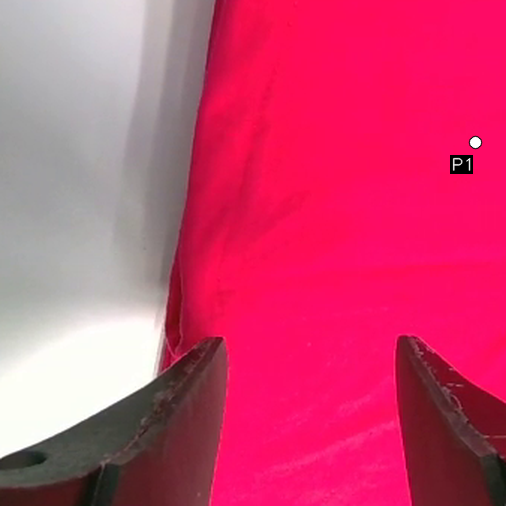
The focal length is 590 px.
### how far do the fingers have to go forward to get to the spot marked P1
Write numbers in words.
Six centimetres

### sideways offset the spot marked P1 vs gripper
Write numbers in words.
Right: five centimetres

